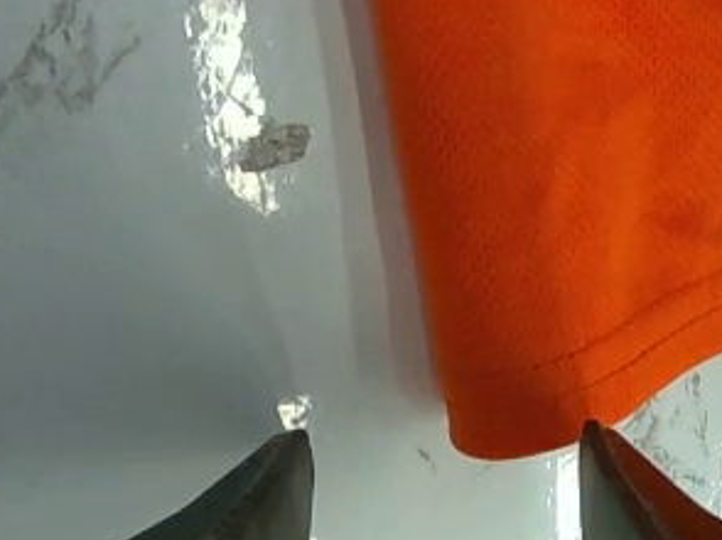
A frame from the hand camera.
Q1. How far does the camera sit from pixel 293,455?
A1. 13.6 centimetres

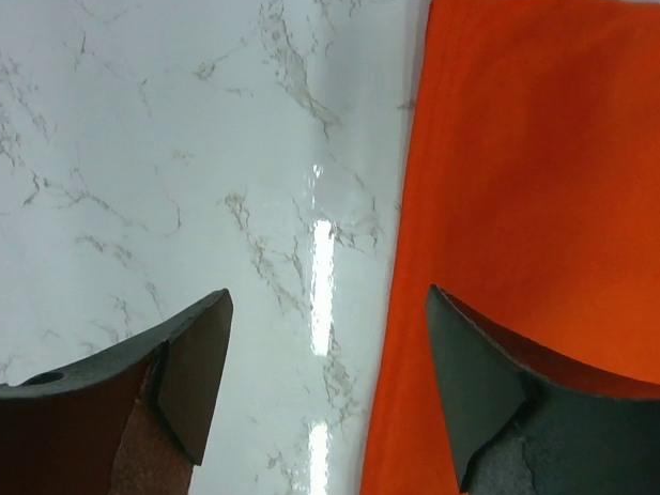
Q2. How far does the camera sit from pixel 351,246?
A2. 24.6 centimetres

